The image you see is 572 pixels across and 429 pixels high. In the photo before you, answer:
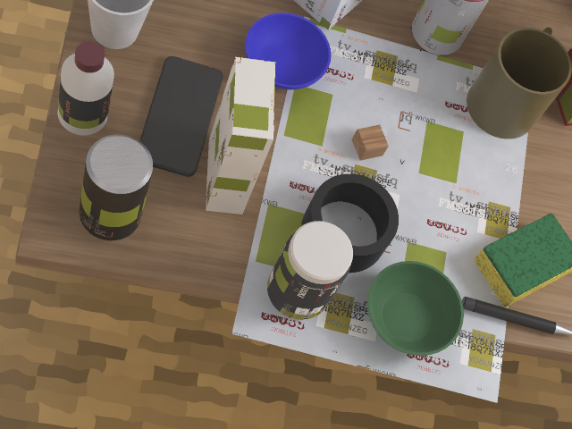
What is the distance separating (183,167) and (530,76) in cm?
44.2

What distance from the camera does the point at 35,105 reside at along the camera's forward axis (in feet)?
7.375

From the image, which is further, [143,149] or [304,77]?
[304,77]

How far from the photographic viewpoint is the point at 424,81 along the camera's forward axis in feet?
4.798

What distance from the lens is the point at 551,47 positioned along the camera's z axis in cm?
140.7

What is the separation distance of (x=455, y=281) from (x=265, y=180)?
240 mm

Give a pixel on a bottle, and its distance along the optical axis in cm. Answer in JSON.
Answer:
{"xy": [85, 89], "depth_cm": 125.6}

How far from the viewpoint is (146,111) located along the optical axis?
4.480 feet

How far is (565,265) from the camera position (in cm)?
135.0

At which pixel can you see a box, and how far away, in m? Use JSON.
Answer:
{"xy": [240, 135], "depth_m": 1.177}

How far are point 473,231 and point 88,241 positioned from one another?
0.436 metres

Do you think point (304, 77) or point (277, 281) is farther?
point (304, 77)

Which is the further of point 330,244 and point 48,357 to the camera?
point 48,357

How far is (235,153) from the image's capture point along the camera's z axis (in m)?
1.209

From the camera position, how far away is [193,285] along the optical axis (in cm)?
128.8

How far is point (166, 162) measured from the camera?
4.377ft

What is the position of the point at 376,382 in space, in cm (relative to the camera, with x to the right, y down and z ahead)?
(16.1, 29.8, 215.5)

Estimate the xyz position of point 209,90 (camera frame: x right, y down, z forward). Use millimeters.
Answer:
(-87, -141, 1385)

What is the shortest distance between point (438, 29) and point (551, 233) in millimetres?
278
